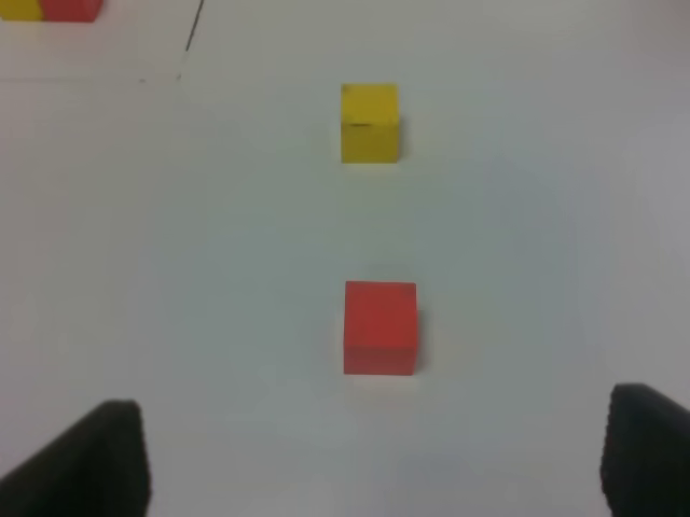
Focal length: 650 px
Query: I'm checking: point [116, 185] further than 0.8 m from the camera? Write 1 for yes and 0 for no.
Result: 0
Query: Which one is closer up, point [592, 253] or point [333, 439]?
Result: In the depth comparison of point [592, 253] and point [333, 439], the closer one is point [333, 439].
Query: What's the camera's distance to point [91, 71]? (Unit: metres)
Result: Along the camera's viewing axis, point [91, 71] is 0.533 m out.
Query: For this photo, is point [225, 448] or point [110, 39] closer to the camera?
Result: In this photo, of point [225, 448] and point [110, 39], the one closer to the camera is point [225, 448].
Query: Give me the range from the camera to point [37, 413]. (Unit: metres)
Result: From where the picture was taken, point [37, 413] is about 0.365 m away.
